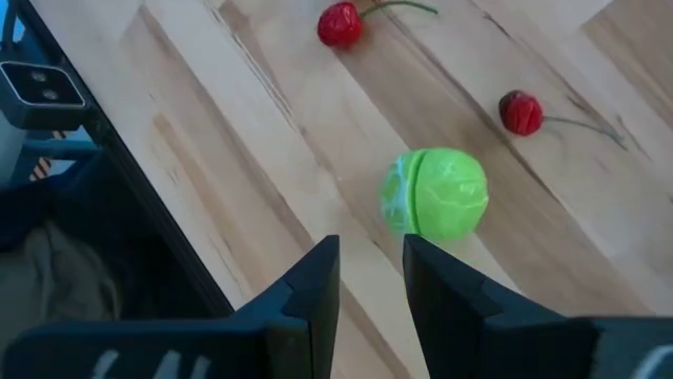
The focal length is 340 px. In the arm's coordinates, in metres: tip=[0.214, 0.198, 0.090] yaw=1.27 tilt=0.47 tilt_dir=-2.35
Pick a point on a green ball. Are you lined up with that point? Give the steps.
Green ball: at (436, 192)
Going straight down, the gripper lands at: (413, 215)
Gap right in the image ≈ 0.010 m
Gap up in the image ≈ 0.011 m
Image right, in the arm's axes = (cos(yaw), sin(yaw)) = (cos(1.27), sin(1.27)) = (0.296, 0.955)
Image up, in the arm's axes = (-sin(yaw), cos(yaw)) = (-0.955, 0.296)
Move = gap right × image right + gap up × image up = 0.010 × (0.296, 0.955) + 0.011 × (-0.955, 0.296) = (-0.008, 0.013) m
New position = tip + move = (0.214, 0.198) + (-0.008, 0.013) = (0.206, 0.211) m
Distance to move = √((-0.008)² + 0.013²) = 0.015 m
Lined up (within 0.02 m)? 0.015 < 0.02, so yes
